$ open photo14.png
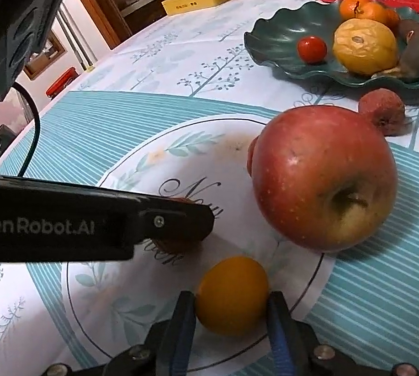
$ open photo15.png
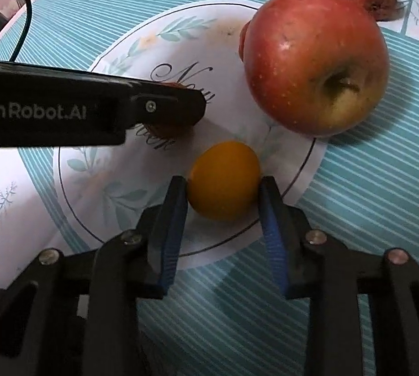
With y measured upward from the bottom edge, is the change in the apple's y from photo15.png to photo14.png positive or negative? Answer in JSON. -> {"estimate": "negative"}
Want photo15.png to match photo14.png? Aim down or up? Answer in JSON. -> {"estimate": "up"}
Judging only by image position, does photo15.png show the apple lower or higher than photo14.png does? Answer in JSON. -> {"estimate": "higher"}
